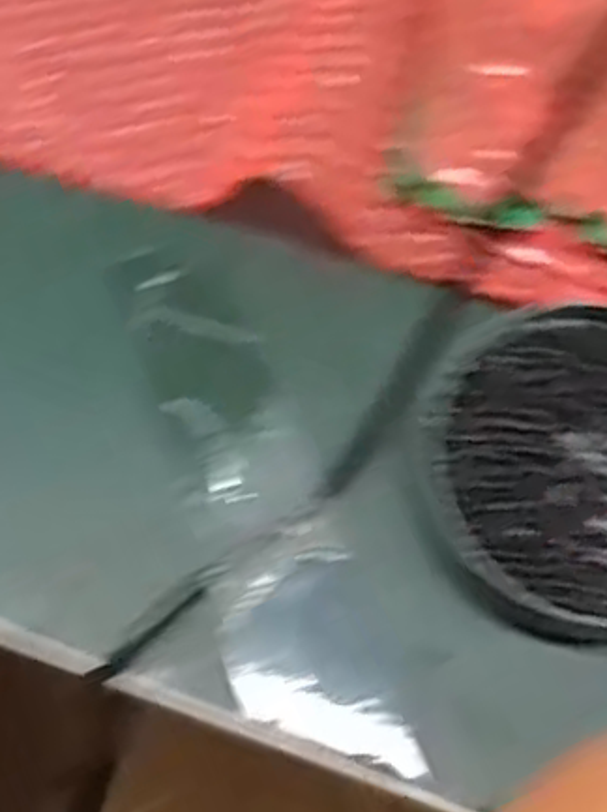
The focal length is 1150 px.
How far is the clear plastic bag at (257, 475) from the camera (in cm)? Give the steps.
Endpoints: (178, 261), (354, 763)
True span: about 18.2 cm
Span in the image = sqrt((354 - 178)^2 + (763 - 261)^2) = 532 px
Distance from the camera = focal length * true span / span in the image = 1150 * 18.2 / 532 = 39.3 cm
